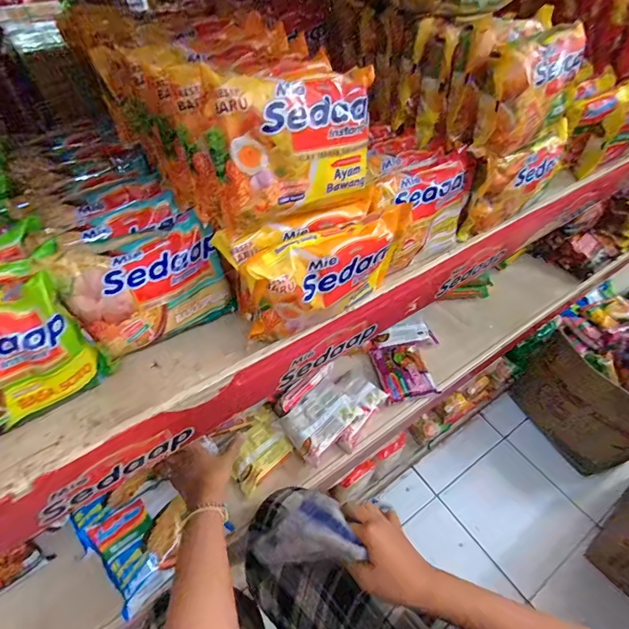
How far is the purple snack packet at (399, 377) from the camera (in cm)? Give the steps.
Opposite edges: (369, 350), (439, 392)
Actual size ≈ 16.4 cm
Apparent size = sqrt((439 - 369)^2 + (392 - 350)^2) = 82 px
Focal length ≈ 390 px
Distance from the camera = focal length * actual size / apparent size = 390 * 16.4 / 82 = 78.0 cm
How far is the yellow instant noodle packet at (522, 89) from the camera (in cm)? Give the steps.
Opposite edges: (560, 24), (479, 152)
Actual size ≈ 14.6 cm
Apparent size = sqrt((560 - 479)^2 + (152 - 24)^2) = 151 px
Distance from the camera = focal length * actual size / apparent size = 390 * 14.6 / 151 = 37.7 cm
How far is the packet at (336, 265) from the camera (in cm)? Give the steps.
Opposite edges: (244, 287), (411, 218)
Actual size ≈ 15.3 cm
Apparent size = sqrt((411 - 244)^2 + (287 - 218)^2) = 181 px
Distance from the camera = focal length * actual size / apparent size = 390 * 15.3 / 181 = 33.0 cm
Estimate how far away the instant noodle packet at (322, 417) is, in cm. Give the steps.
Opposite edges: (292, 446), (347, 395)
Actual size ≈ 13.2 cm
Apparent size = sqrt((347 - 292)^2 + (446 - 395)^2) = 75 px
Distance from the camera = focal length * actual size / apparent size = 390 * 13.2 / 75 = 68.6 cm
